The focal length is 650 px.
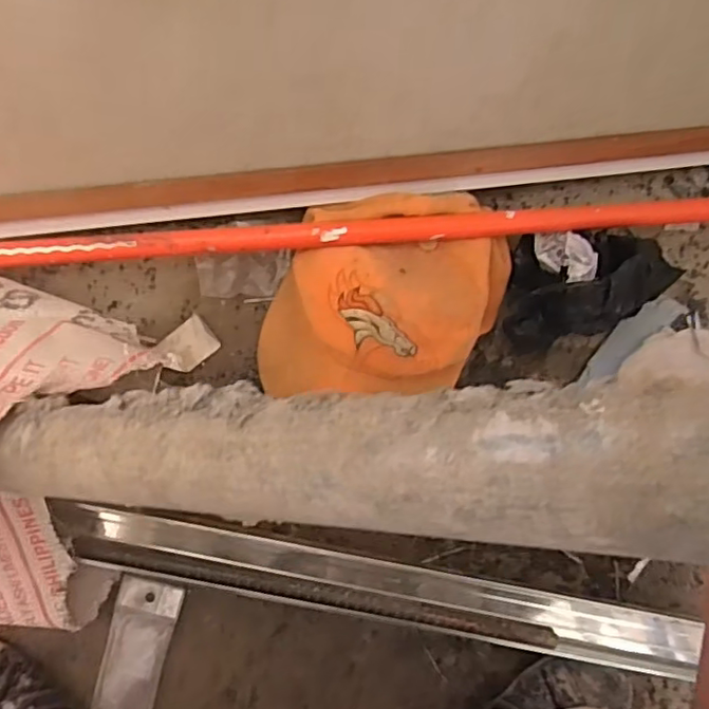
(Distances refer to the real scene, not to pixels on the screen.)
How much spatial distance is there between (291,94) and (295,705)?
0.499m

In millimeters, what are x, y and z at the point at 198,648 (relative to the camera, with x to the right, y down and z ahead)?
(-135, 254, 554)

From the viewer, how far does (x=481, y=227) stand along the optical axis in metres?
0.551

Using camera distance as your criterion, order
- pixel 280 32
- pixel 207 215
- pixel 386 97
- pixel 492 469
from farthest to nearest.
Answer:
pixel 207 215 > pixel 386 97 > pixel 280 32 > pixel 492 469

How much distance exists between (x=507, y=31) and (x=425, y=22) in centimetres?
6.3

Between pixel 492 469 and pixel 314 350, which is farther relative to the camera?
pixel 314 350

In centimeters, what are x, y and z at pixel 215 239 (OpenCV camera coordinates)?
(-11.4, -9.3, 53.6)

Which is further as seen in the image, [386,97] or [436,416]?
[386,97]

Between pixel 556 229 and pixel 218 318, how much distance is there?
0.306 m

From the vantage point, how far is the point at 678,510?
0.160 m

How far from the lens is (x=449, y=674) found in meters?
0.558

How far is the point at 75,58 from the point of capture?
458 millimetres

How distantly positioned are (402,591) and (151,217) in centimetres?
38.1

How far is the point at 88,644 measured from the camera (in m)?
0.548

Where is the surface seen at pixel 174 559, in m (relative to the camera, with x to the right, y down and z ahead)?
(-0.147, 0.169, 0.530)

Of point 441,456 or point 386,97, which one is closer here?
point 441,456

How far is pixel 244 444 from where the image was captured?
9.62 inches

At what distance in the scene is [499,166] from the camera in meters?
0.561

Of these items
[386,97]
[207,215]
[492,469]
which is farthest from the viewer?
[207,215]

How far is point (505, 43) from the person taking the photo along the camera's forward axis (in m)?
0.483

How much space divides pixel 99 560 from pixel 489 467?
430 millimetres

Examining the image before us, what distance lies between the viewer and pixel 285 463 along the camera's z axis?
231 mm

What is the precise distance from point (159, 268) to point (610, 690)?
53.1 centimetres
